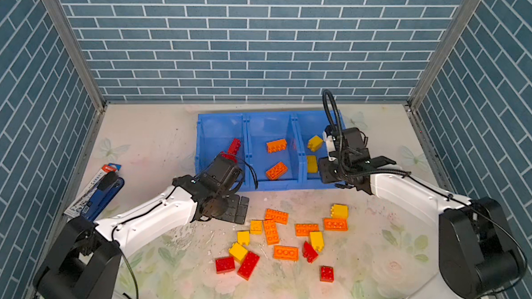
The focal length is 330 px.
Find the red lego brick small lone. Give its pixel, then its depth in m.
(326, 274), 0.836 m
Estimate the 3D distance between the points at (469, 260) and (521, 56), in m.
0.604
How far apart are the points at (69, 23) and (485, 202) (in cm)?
113.5
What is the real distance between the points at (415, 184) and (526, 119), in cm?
42.9
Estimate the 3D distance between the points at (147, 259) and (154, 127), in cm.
47.0
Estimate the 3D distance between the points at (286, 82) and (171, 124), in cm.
44.5
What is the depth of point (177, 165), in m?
1.064
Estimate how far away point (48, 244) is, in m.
0.945
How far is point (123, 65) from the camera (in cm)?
115.2
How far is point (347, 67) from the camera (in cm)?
116.0
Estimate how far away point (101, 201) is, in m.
0.969
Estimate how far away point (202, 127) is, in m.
1.056
